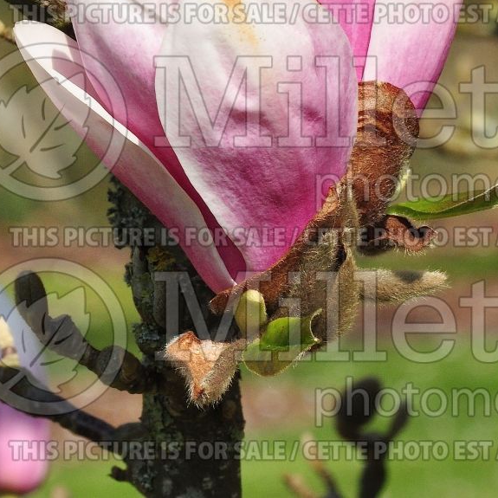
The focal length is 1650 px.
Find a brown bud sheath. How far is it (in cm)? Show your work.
Location: (380, 147)
Edges: (368, 225), (389, 85)
Apparent span = √((389 − 368)² + (225 − 85)²) = 142 px
Physical span ≈ 3.4 cm
Distance = focal length × physical span ÷ apparent span = 1650 × 3.4 ÷ 142 = 39.5 cm
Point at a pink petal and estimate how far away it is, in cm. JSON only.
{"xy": [262, 112], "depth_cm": 38.0}
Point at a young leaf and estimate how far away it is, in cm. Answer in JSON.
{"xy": [473, 200], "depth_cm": 39.2}
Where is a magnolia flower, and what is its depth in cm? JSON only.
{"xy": [249, 43], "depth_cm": 37.2}
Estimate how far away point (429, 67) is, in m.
0.404
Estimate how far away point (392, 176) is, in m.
0.406
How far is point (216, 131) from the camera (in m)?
0.380
